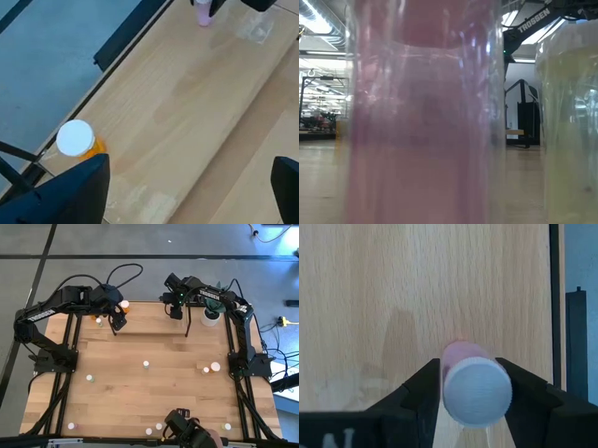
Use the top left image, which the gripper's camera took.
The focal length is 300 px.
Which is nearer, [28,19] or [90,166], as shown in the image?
[90,166]

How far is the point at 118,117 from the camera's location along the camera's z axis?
443 millimetres

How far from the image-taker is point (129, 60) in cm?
47.4

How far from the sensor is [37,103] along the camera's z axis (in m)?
1.531

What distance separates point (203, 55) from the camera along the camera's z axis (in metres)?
0.455

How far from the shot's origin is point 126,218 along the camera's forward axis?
0.389 m

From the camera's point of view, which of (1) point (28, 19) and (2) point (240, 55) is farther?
(1) point (28, 19)

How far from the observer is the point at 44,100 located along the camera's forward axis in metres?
1.530

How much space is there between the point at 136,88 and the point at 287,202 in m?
0.375

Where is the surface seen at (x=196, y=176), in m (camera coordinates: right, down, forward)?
(0.062, 0.085, 0.390)

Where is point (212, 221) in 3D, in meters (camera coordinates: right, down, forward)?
(0.087, 0.151, 0.409)

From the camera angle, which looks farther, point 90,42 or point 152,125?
point 90,42

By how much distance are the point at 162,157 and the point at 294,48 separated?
28.1 cm

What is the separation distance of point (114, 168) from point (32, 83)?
130.9 cm

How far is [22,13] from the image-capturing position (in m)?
1.780

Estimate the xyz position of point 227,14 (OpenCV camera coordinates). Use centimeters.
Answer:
(12.3, -15.4, 47.4)

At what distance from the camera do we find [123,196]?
0.400m

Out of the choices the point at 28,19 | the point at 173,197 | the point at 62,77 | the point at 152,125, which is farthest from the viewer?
the point at 28,19

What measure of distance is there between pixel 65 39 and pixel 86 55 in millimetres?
168

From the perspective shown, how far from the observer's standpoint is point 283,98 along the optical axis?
45.4 cm

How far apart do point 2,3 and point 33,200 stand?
206.7 centimetres

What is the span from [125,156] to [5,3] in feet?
5.830

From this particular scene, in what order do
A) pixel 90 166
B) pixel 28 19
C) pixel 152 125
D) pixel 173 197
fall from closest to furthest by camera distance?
pixel 90 166, pixel 173 197, pixel 152 125, pixel 28 19
